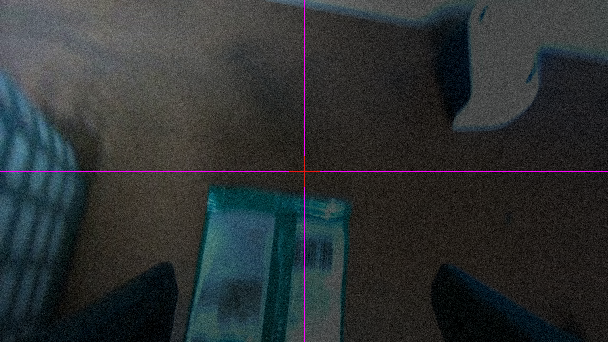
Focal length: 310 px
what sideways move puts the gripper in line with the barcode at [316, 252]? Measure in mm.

right 9

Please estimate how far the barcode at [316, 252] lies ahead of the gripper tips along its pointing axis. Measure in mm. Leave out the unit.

154

